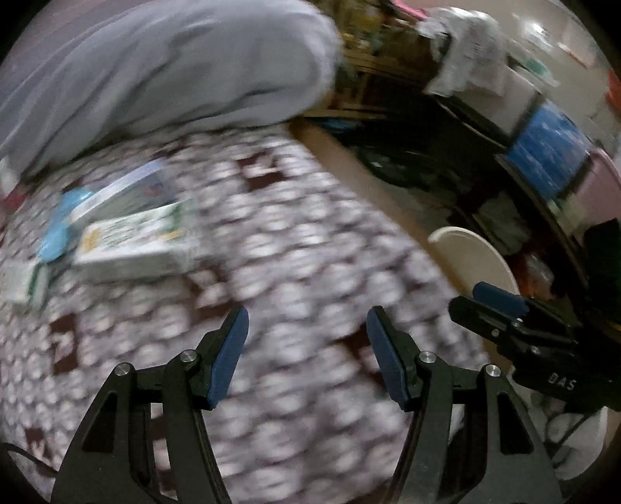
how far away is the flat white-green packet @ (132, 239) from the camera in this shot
~14.9 cm
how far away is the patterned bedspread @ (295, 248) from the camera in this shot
~20.7 cm
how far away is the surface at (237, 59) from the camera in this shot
~19.9 cm
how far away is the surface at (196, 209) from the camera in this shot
~21.4 cm
